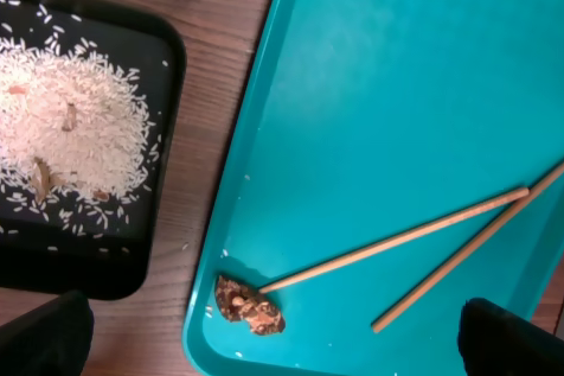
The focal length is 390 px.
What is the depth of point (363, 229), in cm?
31.5
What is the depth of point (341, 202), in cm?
30.6
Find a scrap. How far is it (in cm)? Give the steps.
Location: (248, 306)
Edge pixels: (214, 290), (284, 327)
Size in the image = sqrt((284 - 214)^2 + (327 - 290)^2) = 79 px
Actual size ≈ 6.3 cm
Distance from the camera = focal length * actual size / size in the image = 390 * 6.3 / 79 = 31.1 cm
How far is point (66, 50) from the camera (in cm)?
24.7
